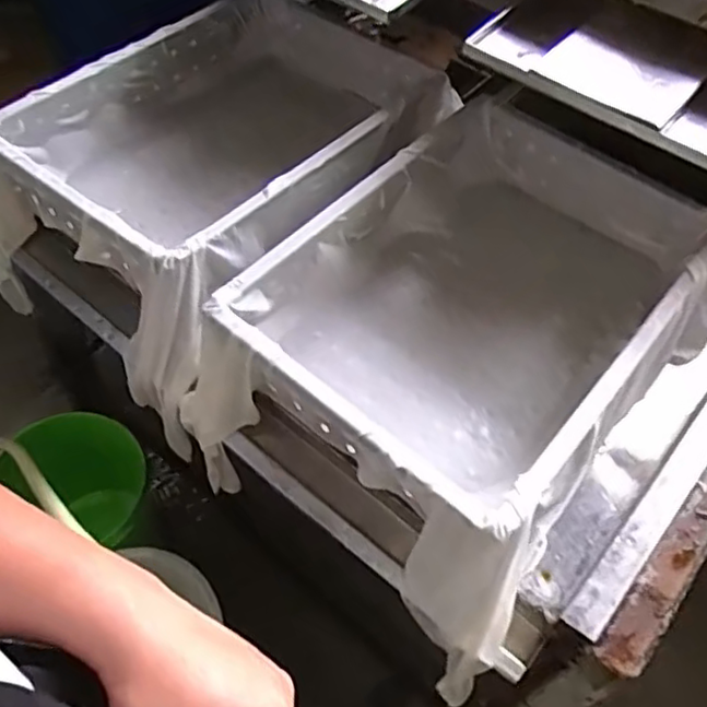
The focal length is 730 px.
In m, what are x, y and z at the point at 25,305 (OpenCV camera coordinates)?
(-0.488, -0.072, 1.062)

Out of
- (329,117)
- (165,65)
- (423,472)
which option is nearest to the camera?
(423,472)

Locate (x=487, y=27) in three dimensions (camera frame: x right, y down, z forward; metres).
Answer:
(0.156, -0.379, 0.844)

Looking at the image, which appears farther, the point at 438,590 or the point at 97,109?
the point at 97,109

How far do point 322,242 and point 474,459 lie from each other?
285 mm

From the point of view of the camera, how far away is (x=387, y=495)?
70.8 cm

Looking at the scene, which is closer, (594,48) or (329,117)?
(594,48)

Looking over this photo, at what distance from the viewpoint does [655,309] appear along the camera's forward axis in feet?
2.477

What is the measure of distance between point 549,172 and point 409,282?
254 mm

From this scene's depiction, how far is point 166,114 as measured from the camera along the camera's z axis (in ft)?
3.572

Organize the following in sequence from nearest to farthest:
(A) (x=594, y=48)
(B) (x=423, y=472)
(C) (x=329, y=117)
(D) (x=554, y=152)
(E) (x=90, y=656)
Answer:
(E) (x=90, y=656)
(B) (x=423, y=472)
(A) (x=594, y=48)
(D) (x=554, y=152)
(C) (x=329, y=117)

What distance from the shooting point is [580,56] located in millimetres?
827

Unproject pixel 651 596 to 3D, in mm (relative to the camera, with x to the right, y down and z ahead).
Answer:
(278, 227, 699)

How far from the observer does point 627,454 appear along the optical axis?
0.783 meters

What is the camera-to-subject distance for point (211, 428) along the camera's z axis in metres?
0.777

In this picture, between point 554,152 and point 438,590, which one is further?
point 554,152

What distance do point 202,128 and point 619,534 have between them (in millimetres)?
847

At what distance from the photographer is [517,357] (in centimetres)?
83.9

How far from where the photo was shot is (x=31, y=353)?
1794mm

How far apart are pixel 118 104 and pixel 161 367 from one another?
1.473ft

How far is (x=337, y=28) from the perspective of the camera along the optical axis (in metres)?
1.095

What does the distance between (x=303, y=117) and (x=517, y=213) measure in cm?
41.4

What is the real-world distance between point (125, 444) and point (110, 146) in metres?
0.549
